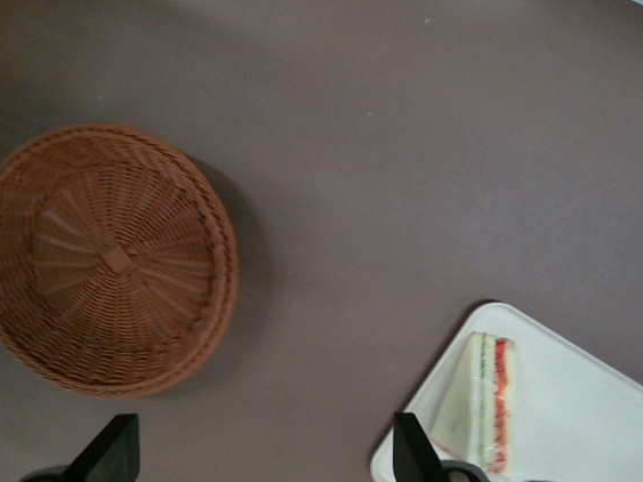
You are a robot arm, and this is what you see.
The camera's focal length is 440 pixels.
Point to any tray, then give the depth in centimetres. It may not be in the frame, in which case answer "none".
column 581, row 430, 49.8 centimetres

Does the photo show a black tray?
no

